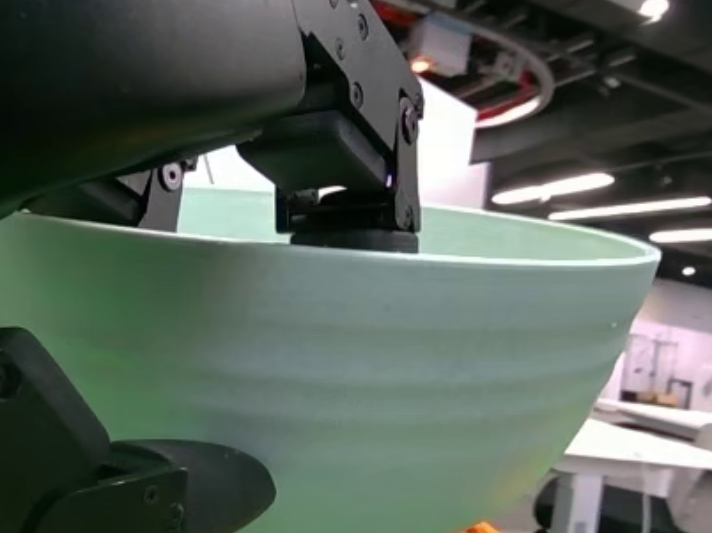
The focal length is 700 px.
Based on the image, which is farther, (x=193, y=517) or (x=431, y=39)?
(x=431, y=39)

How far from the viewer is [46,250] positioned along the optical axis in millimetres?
103

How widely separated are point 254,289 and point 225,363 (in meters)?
0.013

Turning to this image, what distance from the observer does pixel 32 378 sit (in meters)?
0.070

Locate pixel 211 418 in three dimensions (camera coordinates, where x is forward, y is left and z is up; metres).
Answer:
(0.104, 0.022, -0.023)

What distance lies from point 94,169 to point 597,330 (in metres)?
0.090

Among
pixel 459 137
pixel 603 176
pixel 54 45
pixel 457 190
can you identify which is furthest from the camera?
pixel 603 176

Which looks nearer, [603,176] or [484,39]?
[484,39]

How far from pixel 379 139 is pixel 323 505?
60 millimetres

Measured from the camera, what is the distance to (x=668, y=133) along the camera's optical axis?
18.949 ft

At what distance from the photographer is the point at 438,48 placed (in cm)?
503.4

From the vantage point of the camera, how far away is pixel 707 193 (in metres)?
6.180

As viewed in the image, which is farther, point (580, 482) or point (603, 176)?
point (603, 176)

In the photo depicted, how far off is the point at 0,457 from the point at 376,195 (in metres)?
0.074

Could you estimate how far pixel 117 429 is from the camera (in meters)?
0.109

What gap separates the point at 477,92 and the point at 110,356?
6.158 metres

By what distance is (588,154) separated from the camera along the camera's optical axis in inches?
244.94

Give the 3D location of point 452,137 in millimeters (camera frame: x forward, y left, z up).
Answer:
(2673, -362, 489)

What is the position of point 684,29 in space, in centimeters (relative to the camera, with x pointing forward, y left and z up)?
(453.9, -208.7, 150.9)

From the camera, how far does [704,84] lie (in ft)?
17.170

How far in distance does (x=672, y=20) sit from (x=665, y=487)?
359.3 cm

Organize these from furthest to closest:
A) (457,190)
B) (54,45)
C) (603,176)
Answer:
(603,176)
(457,190)
(54,45)

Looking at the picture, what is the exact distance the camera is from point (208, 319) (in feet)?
0.325
